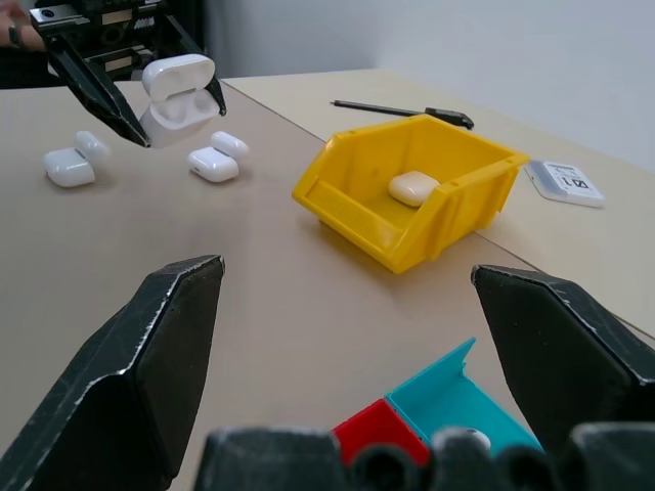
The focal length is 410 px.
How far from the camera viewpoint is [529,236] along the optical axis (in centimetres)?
39.8

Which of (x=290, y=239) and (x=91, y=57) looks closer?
(x=91, y=57)

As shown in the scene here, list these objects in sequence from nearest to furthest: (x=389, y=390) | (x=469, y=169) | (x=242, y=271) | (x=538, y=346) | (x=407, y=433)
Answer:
(x=538, y=346)
(x=407, y=433)
(x=389, y=390)
(x=242, y=271)
(x=469, y=169)

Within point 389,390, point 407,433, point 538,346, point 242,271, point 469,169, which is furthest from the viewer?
point 469,169

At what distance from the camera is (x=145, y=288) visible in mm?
71

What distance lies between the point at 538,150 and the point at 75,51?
0.590m

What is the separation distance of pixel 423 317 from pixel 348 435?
0.425ft

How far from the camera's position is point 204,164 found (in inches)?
15.28

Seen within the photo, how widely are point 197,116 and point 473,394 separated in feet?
0.823

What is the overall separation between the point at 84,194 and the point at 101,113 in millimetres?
137

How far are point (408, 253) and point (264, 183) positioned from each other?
0.185m

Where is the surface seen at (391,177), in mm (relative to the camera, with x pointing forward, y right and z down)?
(416, 71, -69)

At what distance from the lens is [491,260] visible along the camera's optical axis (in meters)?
0.353

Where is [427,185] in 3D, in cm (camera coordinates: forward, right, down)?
(39.5, 10.3, -5.7)

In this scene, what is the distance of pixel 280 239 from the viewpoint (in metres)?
0.338

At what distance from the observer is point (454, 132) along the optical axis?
1.251 ft

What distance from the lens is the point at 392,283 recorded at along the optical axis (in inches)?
12.23

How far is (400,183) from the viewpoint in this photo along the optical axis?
1.310ft

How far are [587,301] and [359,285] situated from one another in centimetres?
23.7

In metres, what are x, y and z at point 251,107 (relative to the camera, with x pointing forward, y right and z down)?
(0.601, -0.105, -0.203)

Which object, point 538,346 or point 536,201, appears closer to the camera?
point 538,346

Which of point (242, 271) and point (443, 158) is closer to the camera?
point (242, 271)

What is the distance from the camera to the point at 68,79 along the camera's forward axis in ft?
0.779
